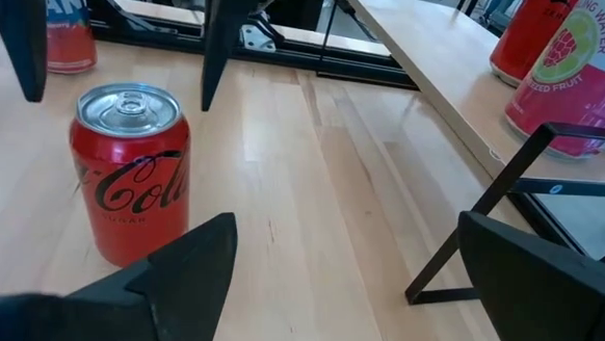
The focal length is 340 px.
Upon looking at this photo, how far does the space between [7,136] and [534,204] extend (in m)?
0.556

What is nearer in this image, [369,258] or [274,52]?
[369,258]

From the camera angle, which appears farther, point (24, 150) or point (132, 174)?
point (24, 150)

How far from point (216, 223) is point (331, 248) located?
219 millimetres

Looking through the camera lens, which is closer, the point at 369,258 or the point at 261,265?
the point at 261,265

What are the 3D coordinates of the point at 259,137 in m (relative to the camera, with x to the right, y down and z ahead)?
(-0.050, -0.038, 0.402)

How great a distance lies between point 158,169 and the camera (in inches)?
7.37

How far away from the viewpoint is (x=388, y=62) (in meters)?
0.618

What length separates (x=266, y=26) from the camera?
1.849 feet

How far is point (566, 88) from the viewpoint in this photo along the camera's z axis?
19.4cm

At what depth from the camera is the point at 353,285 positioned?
280mm

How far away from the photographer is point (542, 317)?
7.1cm

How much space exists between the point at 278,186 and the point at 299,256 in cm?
8.4

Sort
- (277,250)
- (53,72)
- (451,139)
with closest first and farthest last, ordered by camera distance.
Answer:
(277,250), (53,72), (451,139)

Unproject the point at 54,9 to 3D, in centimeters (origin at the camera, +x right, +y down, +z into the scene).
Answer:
(-25.8, -16.7, 36.1)

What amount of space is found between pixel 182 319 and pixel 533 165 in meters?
0.208

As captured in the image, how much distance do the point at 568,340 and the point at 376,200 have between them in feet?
0.995

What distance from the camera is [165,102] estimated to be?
0.197 m

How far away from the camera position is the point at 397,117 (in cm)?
51.7

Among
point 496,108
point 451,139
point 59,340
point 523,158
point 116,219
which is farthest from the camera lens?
point 451,139

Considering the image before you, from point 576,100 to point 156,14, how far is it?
0.580 m

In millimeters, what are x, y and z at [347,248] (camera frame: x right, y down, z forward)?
(41, 71, 307)

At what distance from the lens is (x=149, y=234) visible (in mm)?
214
